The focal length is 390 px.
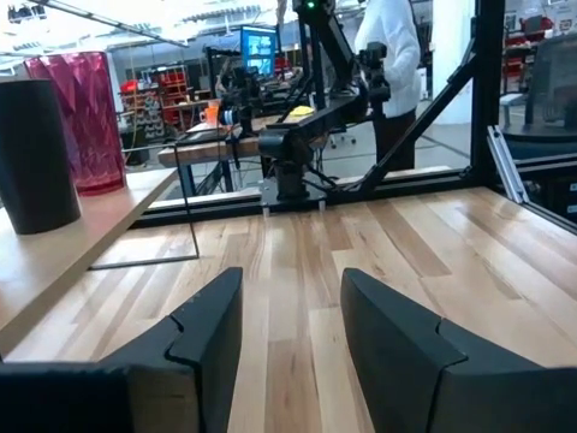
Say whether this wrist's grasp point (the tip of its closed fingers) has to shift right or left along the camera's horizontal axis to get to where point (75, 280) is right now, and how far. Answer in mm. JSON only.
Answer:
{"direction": "left", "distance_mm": 153}

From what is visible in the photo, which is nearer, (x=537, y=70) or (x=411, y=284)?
(x=411, y=284)

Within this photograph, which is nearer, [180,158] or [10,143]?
[10,143]

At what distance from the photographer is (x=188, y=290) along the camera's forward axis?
0.509m

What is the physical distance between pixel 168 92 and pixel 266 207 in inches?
175.68

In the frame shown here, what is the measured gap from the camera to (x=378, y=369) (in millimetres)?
83

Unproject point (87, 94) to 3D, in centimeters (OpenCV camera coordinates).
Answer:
(-22.2, -13.5, 41.5)

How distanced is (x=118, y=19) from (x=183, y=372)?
5.307 m

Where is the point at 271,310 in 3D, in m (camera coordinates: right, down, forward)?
(-0.020, 0.107, 0.442)

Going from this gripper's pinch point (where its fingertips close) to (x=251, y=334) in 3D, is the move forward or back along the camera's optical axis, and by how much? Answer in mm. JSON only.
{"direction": "forward", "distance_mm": 295}

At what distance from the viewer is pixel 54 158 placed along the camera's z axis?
33.4cm

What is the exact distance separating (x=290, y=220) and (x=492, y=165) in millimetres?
387

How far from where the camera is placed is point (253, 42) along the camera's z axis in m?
2.800

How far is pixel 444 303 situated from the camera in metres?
0.420

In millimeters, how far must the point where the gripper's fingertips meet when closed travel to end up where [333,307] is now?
340

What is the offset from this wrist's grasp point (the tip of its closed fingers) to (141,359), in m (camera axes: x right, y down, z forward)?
(-0.026, 0.002, -0.052)

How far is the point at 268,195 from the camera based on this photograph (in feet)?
2.596

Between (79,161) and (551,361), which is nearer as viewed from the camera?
(551,361)

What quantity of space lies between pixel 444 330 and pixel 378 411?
2.6 cm

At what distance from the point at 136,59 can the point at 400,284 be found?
4.951 m

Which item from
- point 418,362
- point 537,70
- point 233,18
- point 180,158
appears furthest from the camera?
point 233,18

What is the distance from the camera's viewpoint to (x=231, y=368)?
0.276 feet

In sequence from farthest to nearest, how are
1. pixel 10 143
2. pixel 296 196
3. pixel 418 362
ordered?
1. pixel 296 196
2. pixel 10 143
3. pixel 418 362

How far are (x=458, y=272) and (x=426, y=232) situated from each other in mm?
123

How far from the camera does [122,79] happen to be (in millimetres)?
4640

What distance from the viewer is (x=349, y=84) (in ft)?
2.437

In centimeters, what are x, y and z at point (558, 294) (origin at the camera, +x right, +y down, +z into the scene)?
(27.7, 8.0, 41.5)
